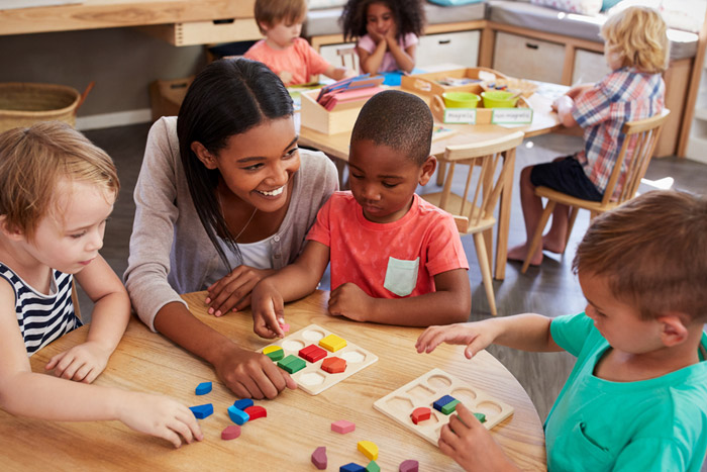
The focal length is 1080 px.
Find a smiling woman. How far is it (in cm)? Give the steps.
Pixel: (221, 213)
Edges: (200, 356), (242, 59)
Span in the image = √((242 − 200)² + (356 − 59)²) = 300 px
Physical span ≈ 51.2 cm
Distance from the camera = focal length × physical span / span in the image = 1080 × 51.2 / 300 = 184.3 cm
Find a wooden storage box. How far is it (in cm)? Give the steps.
Pixel: (436, 77)
Edges: (400, 85), (504, 75)
Span in the image = √((504 − 400)² + (85 − 75)²) = 104 px
Physical span ≈ 29.6 cm
Distance from the camera = focal length × physical span / span in the image = 1080 × 29.6 / 104 = 307.4 cm
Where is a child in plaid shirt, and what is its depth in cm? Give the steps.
Pixel: (599, 121)
Edges: (522, 259), (658, 12)
Span in the image = √((658 − 522)² + (259 − 12)²) = 282 px
Physical span ≈ 76.5 cm
Distance from the camera = focal length × physical span / span in the image = 1080 × 76.5 / 282 = 293.0 cm
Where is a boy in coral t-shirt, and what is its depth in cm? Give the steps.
Pixel: (379, 233)
Edges: (352, 318), (421, 100)
Span in the image = √((421 − 352)² + (318 − 100)²) = 229 px
Physical span ≈ 39.0 cm
Distance from the camera = focal length × physical span / span in the image = 1080 × 39.0 / 229 = 183.9 cm
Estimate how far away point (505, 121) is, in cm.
287.7
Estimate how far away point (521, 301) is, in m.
2.92
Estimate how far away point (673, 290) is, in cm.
145.5
